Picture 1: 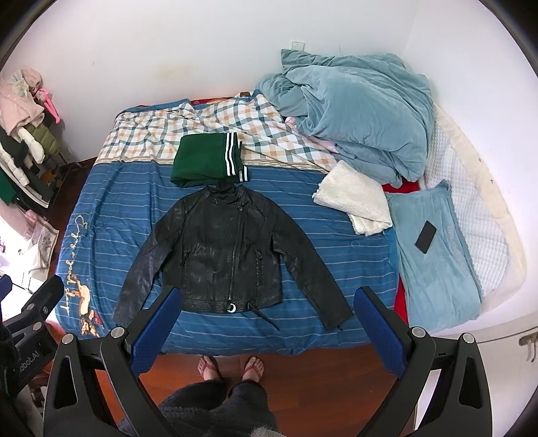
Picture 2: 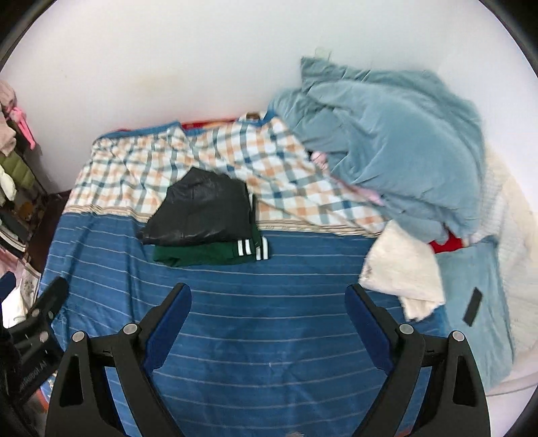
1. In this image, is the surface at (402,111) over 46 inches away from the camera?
No
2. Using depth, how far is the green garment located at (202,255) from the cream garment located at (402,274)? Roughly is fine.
Measured in 3D, the distance from the green garment located at (202,255) to the cream garment located at (402,274) is 24 inches.
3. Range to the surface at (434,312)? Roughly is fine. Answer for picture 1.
The surface at (434,312) is at a depth of 21 inches.
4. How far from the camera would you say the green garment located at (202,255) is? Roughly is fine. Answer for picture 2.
The range from the camera to the green garment located at (202,255) is 22 inches.
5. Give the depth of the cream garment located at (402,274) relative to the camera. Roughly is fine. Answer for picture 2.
Seen from the camera, the cream garment located at (402,274) lies at a depth of 21 inches.
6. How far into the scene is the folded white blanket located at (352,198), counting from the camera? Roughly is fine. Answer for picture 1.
The folded white blanket located at (352,198) has a depth from the camera of 29 inches.
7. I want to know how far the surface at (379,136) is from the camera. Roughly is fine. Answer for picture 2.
The picture puts the surface at (379,136) at a depth of 20 inches.
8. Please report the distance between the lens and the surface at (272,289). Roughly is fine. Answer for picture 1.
The z-distance from the camera to the surface at (272,289) is 24 inches.
